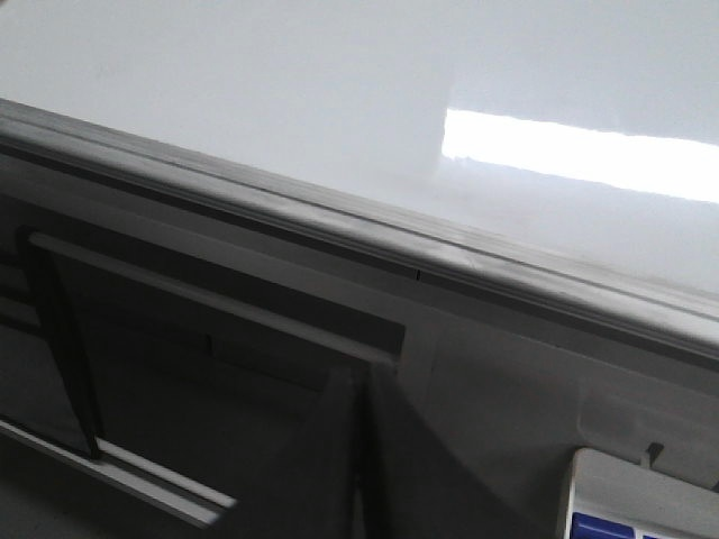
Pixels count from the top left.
- The spot at pixel (627,122) is how far from the camera?
- About 23.2cm
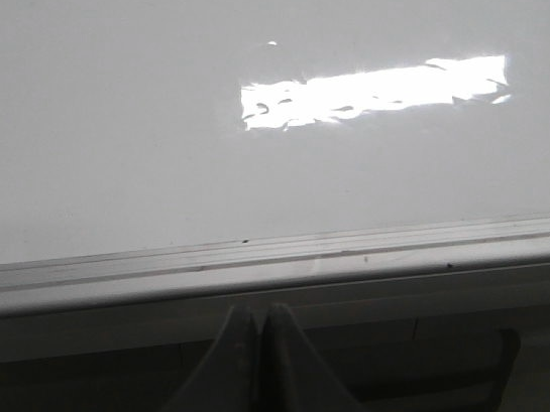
- The spot at pixel (197,209) is how far from the camera?
- About 20.1cm
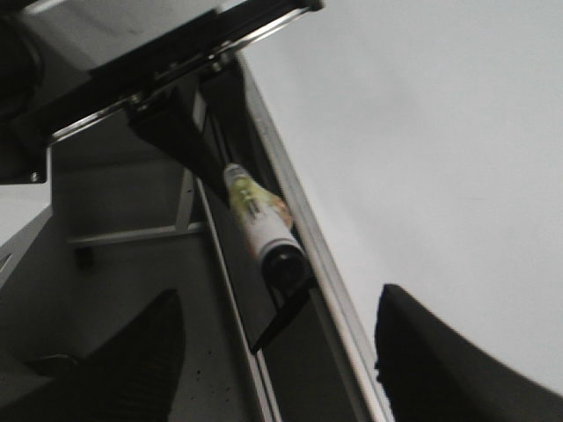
- The spot at pixel (215,328) is how far from the camera?
- About 110.9cm
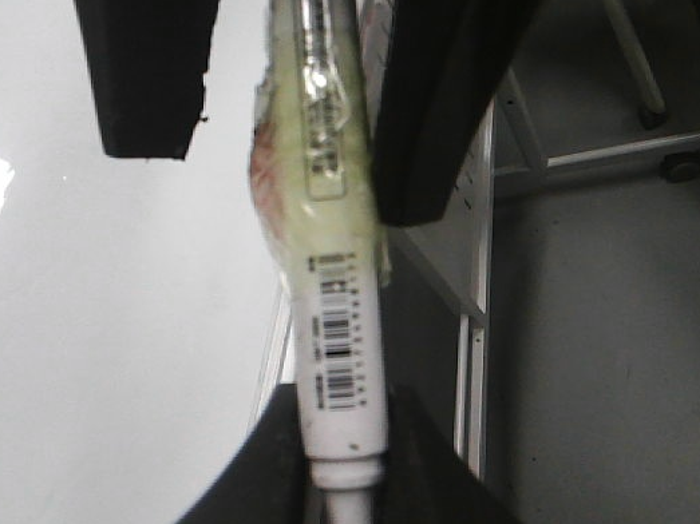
- The spot at pixel (445,235) is how far from the camera?
- About 72.0cm
